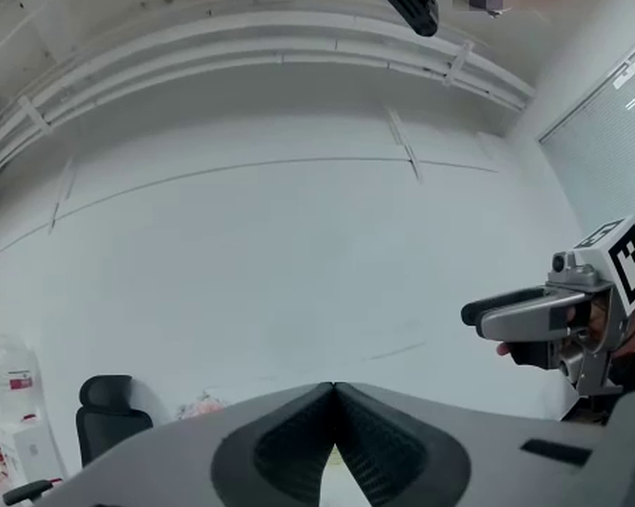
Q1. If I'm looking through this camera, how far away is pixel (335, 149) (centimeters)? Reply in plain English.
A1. The camera sees pixel (335, 149) at a depth of 113.8 cm.

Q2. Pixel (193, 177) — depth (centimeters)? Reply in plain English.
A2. Pixel (193, 177) lies at roughly 103.5 cm from the camera.

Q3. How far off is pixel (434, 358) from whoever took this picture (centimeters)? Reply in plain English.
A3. The camera is separated from pixel (434, 358) by 80.2 cm.

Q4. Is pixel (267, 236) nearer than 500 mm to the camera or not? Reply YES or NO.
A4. NO

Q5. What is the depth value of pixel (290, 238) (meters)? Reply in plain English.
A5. From the viewpoint of this photo, pixel (290, 238) is 0.951 m away.

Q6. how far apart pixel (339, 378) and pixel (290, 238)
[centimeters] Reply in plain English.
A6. Measured point to point, pixel (339, 378) and pixel (290, 238) are 64.0 cm apart.

